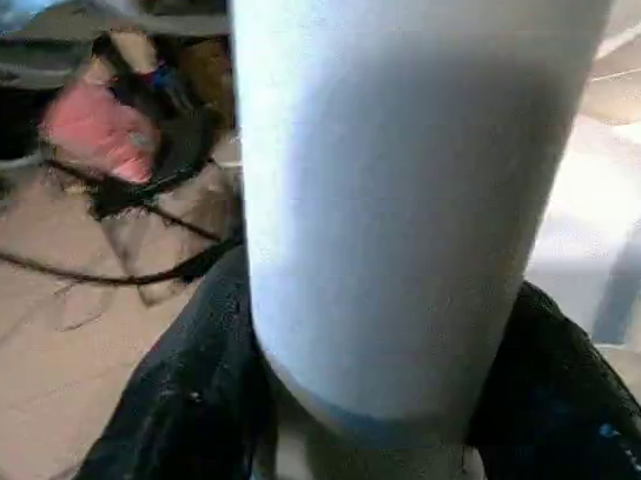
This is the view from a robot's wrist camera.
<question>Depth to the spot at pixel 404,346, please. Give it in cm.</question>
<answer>5.9</answer>
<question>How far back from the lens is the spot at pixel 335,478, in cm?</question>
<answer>7.1</answer>
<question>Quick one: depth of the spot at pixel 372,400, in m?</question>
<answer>0.064</answer>
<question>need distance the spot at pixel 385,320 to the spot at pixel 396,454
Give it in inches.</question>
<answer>1.0</answer>
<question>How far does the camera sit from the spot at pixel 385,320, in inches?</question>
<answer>2.3</answer>
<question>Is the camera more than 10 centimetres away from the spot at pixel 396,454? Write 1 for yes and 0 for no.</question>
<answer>0</answer>
